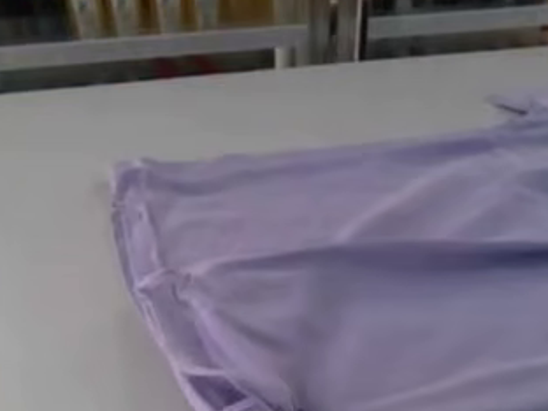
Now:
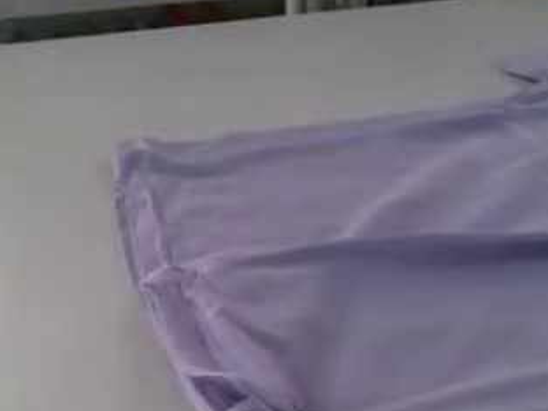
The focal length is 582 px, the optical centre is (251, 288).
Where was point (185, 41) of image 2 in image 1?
[180, 91]
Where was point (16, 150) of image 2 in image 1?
out of view
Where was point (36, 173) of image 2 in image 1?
[19, 228]
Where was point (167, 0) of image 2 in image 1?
[157, 54]
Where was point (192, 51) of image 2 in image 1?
[187, 101]
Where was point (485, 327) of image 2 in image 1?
out of view
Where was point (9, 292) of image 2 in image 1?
out of view
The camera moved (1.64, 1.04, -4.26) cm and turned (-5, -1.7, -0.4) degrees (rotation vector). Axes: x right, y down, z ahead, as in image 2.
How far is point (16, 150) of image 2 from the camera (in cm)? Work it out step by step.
Match in image 1: out of view, so can't triangulate
Depth by eye: about 45.9 cm
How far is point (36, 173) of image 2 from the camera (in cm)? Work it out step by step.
Match in image 1: (19, 228)
Lens distortion: small
Without the rotation = (19, 228) rotated by (5, 1.7, 0.4) degrees = (37, 175)
Shift in y = 175 - 173 = 2 px, too small to triangulate
Depth by eye: about 43.2 cm
